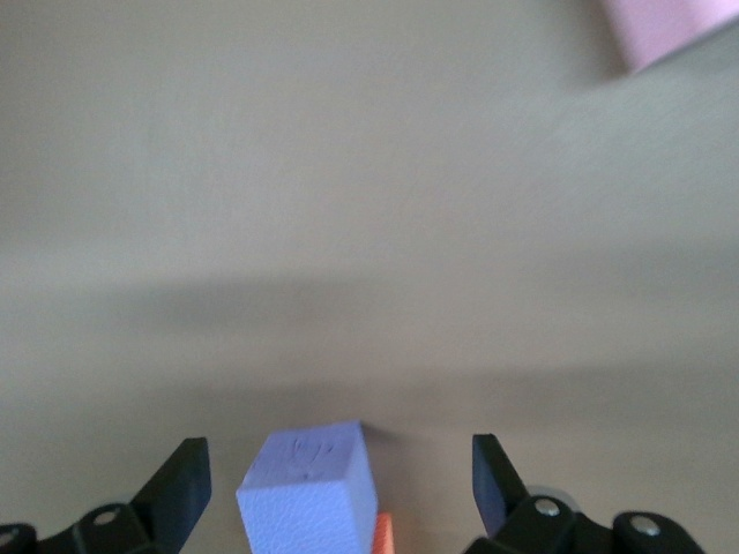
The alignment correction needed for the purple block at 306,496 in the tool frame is 2.1 cm to the left and 5.2 cm down.
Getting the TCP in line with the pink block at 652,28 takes 14.2 cm to the right and 17.0 cm up.
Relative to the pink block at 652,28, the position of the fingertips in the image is lower.
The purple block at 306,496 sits 7.4 cm from the gripper's fingertips.
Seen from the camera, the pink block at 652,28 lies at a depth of 20.5 cm.
